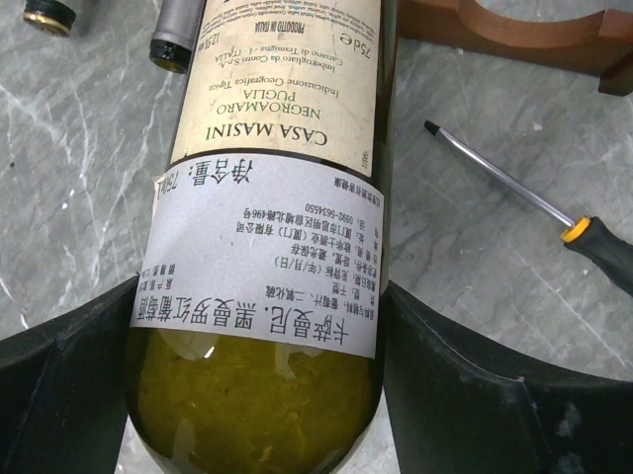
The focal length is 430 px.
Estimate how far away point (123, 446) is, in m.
0.273
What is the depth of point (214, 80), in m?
0.120
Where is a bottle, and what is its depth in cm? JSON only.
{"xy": [256, 336], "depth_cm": 9.5}
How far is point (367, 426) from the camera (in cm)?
10.7
